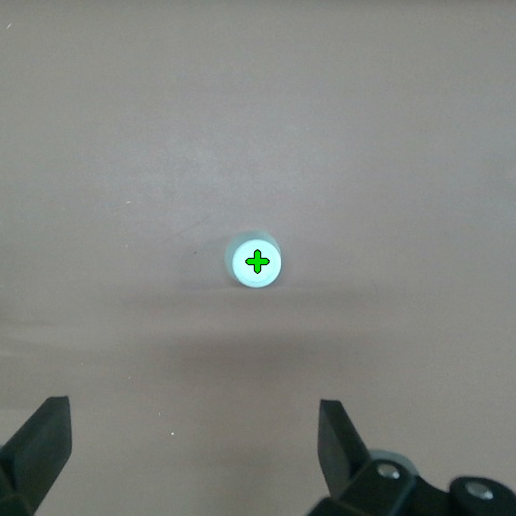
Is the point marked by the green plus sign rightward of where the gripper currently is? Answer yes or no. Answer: yes
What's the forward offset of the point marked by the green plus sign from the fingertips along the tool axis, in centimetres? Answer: 32.3 centimeters
